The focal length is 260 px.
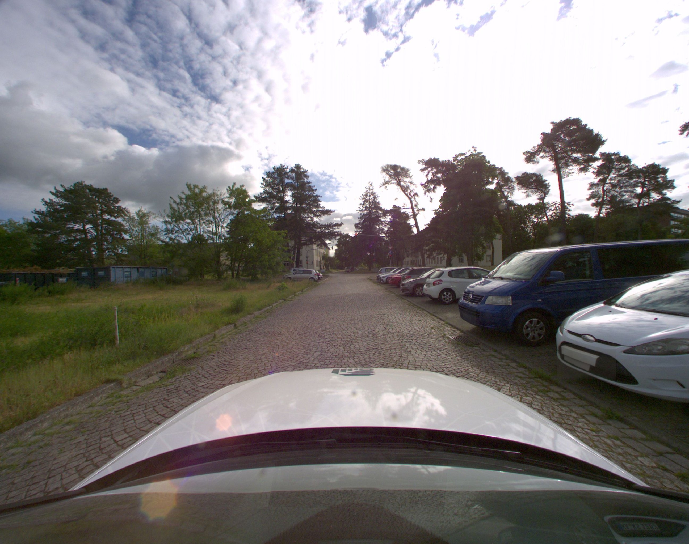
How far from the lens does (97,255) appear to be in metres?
47.6

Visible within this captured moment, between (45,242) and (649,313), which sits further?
(45,242)

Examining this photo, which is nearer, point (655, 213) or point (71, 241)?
point (655, 213)

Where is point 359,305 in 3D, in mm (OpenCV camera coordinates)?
(411, 1371, 10176)

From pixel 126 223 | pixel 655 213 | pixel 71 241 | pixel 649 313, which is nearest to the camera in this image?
pixel 649 313

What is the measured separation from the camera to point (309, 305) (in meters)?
10.9

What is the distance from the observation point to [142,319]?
5924 millimetres

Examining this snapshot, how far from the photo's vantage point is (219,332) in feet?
21.3

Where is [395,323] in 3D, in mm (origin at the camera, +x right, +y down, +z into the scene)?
(1237, 1417, 6912)

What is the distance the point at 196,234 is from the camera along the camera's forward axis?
2511 centimetres

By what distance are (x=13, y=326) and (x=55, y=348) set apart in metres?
3.09

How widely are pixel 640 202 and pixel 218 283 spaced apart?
63.8m

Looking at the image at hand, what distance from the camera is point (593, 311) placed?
371 centimetres

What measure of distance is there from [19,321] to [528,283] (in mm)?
11422

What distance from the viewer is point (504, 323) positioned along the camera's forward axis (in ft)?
16.6

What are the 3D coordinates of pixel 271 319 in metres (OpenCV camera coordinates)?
(-2.46, 1.52, 8.14)

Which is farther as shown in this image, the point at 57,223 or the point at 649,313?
the point at 57,223

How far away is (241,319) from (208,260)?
19.9m

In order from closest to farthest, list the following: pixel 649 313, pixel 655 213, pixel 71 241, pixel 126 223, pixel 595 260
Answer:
pixel 649 313 < pixel 595 260 < pixel 655 213 < pixel 71 241 < pixel 126 223

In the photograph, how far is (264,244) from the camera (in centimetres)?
2731

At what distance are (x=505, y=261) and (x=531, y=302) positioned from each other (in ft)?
5.87

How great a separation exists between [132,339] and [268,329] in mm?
2708

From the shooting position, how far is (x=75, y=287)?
1573 cm
